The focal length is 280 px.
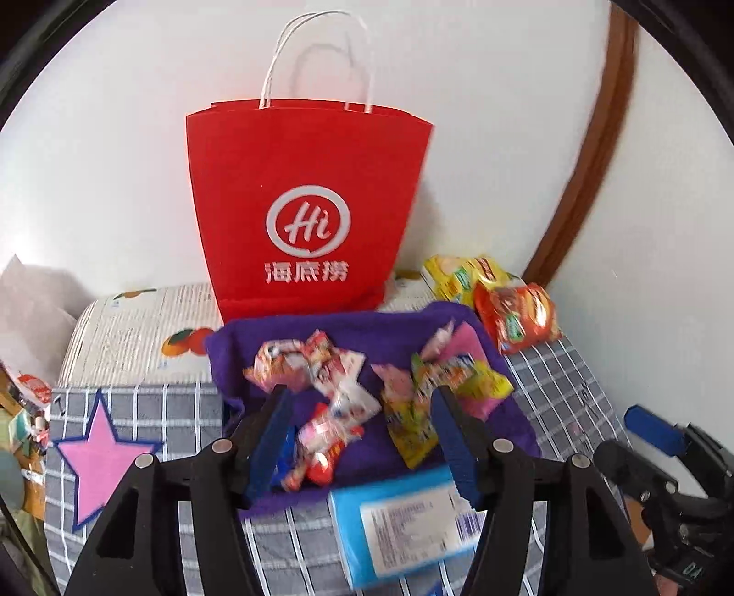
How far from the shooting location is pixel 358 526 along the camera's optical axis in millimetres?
174

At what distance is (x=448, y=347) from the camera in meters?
0.329

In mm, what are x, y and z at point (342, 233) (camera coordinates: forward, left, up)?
(286, 21, 90)

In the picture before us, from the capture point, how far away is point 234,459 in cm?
6.8

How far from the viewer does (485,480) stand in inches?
2.53

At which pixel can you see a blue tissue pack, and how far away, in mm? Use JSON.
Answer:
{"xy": [404, 523], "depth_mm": 180}

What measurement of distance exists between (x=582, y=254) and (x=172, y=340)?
2.692 ft

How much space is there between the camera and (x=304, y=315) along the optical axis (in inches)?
13.41

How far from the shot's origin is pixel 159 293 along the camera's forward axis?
0.365 m

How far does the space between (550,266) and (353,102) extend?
598 mm

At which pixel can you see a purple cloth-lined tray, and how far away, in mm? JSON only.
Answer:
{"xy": [349, 328], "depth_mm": 355}

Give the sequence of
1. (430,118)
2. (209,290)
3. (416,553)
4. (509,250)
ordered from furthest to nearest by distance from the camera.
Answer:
1. (509,250)
2. (209,290)
3. (430,118)
4. (416,553)

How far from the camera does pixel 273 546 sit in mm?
188

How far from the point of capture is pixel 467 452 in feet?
0.243

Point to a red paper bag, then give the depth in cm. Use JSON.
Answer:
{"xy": [305, 206], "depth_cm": 25.2}

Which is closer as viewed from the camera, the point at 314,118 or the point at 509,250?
the point at 314,118

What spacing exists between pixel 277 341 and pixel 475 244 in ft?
1.414

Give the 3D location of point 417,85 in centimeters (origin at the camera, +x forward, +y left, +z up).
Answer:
(27.6, -7.4, 31.2)

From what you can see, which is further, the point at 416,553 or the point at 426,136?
the point at 426,136

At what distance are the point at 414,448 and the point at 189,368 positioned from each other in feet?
0.915
